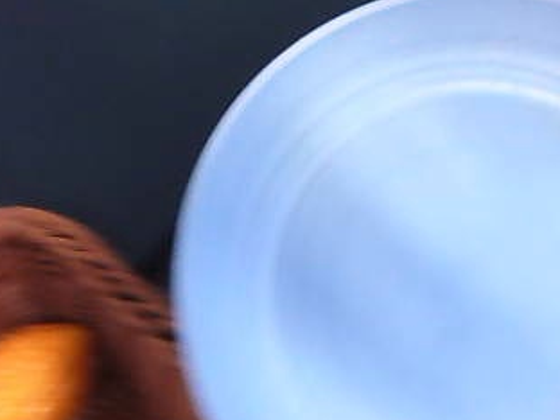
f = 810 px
Identify the one closer to the camera: point <106, 383> or point <390, 415>.
=> Point <390, 415> is closer to the camera.
What is the distance between point <106, 383> and point <259, 279>, measured point to point (inches)?
=> About 4.5 inches.
Range to point <259, 279> (inches)?
=> Estimated at 9.9 inches.
What distance separates point <63, 153> from point <252, 13> (inches)?
=> approx 4.1 inches
I want the one farther from the camera, point <252, 13> or point <376, 295>.
=> I'd go with point <252, 13>.
What is the distance between the camera and point <63, 153> (inches)?
=> It's roughly 14.9 inches from the lens.
What is the direct line distance between point <376, 295> and point <526, 320> (inches)?
=> Around 2.0 inches.
In this picture, how far from the camera is point <526, 320> (inches)?
=> Around 10.0 inches.
